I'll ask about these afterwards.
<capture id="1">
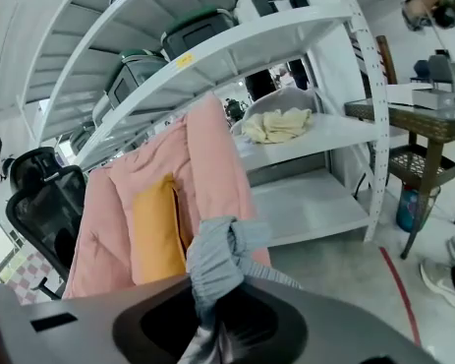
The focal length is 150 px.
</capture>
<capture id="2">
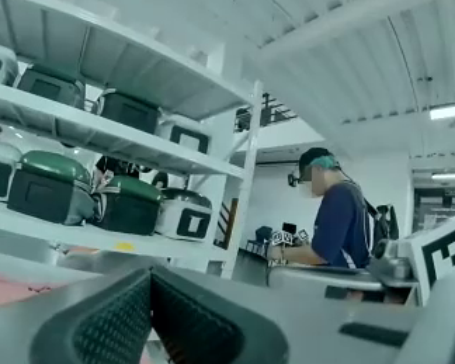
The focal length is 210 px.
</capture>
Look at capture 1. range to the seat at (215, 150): 30.1 cm
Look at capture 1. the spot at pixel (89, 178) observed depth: 49.3 cm
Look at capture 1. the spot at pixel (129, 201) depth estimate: 48.3 cm
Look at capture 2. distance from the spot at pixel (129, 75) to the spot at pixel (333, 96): 254.9 cm
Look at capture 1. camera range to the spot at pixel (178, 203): 38.7 cm
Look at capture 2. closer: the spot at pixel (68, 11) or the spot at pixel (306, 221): the spot at pixel (68, 11)
